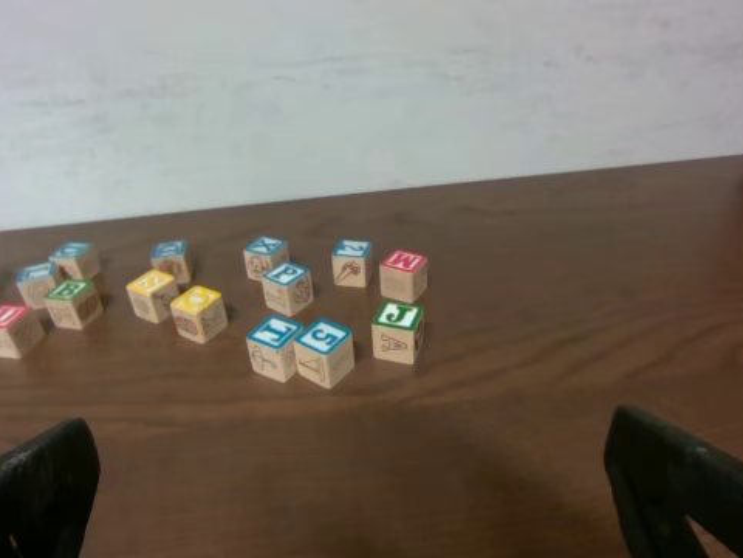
end effector lateral offset to the yellow-topped cube @ column 198, row 315 ... left 10.8 cm
remaining gripper advance to the yellow-topped cube @ column 198, row 315 ... 25.9 cm
the red-lettered wooden cube @ column 10, row 327 side relative to gripper (left/right) ... left
the red-lettered wooden cube @ column 10, row 327 distance along gripper axis ... 25.6 cm
